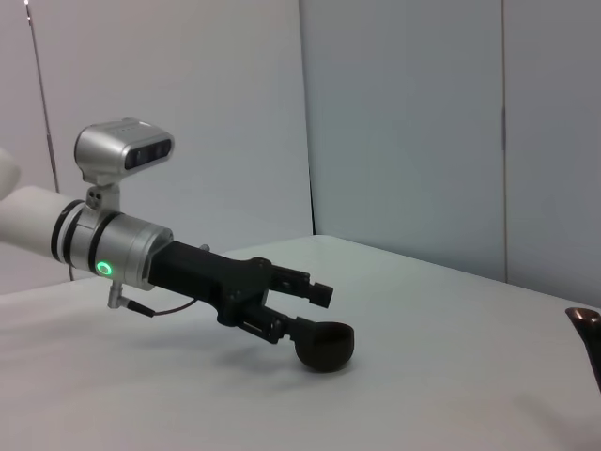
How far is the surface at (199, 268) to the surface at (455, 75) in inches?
approx. 16.5 inches
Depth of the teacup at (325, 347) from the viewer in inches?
approx. 18.2 inches
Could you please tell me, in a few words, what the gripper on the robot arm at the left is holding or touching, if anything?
A small, dark, rounded cup
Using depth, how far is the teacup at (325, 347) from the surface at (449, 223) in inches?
approx. 13.9 inches
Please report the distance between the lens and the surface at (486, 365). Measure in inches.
approx. 18.5 inches
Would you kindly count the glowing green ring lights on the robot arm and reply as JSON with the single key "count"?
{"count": 1}
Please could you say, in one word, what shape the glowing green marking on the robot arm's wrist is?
Ring
